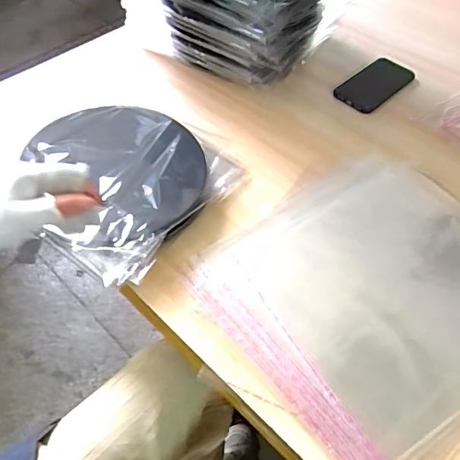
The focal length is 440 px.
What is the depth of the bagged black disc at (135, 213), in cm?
59.4
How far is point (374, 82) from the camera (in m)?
0.770
